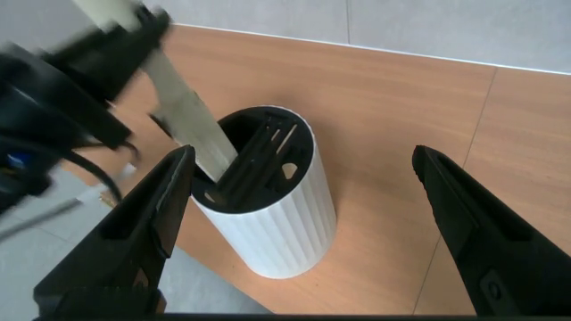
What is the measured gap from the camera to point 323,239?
15.75 inches

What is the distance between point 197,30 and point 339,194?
830 mm

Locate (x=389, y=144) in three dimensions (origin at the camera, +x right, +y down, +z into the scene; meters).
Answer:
(0.195, -0.031, 0.546)

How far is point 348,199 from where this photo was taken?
0.491 meters

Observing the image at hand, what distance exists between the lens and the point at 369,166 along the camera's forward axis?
524 mm

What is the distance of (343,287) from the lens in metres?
0.404

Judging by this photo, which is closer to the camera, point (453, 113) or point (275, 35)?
point (453, 113)

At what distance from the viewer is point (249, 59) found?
0.849 m

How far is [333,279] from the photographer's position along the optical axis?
414mm

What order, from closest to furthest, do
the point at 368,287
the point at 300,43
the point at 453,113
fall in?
the point at 368,287
the point at 453,113
the point at 300,43

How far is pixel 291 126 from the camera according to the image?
338 millimetres

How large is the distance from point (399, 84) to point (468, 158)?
22.1cm

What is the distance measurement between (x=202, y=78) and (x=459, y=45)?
0.654 metres

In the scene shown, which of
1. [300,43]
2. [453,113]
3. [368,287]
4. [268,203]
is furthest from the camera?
[300,43]

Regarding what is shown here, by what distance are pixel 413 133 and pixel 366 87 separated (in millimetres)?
165

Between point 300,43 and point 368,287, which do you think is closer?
point 368,287

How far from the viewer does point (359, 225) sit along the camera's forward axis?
45.8cm

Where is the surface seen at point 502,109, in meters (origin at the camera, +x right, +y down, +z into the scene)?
(0.405, -0.098, 0.538)

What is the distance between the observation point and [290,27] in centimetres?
79.2

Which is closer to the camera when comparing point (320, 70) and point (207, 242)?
point (207, 242)

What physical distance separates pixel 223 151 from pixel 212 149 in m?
0.013

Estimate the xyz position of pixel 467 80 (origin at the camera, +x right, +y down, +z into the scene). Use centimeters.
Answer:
(36.9, -16.4, 58.5)

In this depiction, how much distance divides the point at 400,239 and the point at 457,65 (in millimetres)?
407
